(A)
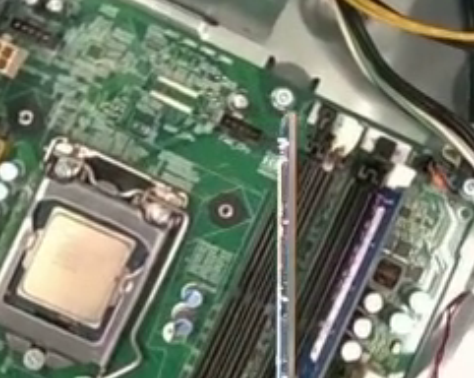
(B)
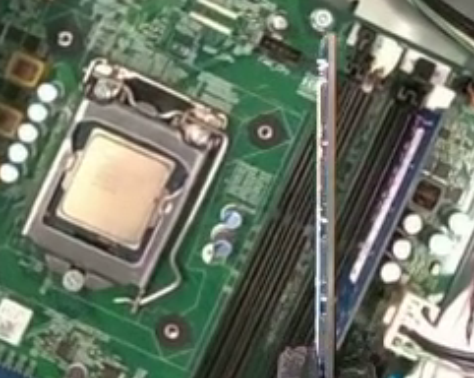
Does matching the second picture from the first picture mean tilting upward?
no
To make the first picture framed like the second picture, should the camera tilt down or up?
down
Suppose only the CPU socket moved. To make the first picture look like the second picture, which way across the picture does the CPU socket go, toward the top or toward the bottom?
toward the top
